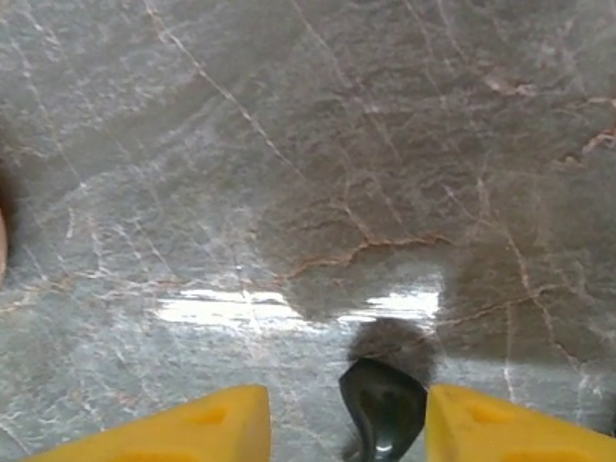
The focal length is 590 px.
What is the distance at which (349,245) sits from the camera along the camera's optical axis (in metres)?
0.099

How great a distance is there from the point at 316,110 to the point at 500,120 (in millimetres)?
28

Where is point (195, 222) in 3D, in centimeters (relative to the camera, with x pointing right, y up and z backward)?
(-2.0, 0.2, -10.5)

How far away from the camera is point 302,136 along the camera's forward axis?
3.66 inches

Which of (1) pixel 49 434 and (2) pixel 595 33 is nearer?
(2) pixel 595 33

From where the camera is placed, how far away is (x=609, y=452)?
0.223 ft

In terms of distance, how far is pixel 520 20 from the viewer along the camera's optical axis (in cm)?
7.7

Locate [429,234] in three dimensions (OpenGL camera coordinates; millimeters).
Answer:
(20, -1, -95)

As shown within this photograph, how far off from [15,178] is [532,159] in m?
0.091

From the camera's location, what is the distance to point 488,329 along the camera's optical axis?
99 millimetres

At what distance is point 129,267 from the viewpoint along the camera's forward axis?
0.113m

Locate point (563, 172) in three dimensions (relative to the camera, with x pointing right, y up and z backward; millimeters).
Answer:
(38, 9, -85)

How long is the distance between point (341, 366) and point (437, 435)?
28mm

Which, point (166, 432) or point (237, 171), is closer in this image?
point (166, 432)

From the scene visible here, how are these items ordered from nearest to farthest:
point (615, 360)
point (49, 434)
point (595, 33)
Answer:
point (595, 33) → point (615, 360) → point (49, 434)

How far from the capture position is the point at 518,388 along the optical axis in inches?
4.05

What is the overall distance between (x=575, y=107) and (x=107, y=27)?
7.3 centimetres

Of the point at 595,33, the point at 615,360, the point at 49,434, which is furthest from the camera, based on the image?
the point at 49,434

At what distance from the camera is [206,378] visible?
120 millimetres

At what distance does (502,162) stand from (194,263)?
0.057 meters

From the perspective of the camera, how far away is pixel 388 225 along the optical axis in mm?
96

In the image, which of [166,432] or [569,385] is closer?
[166,432]
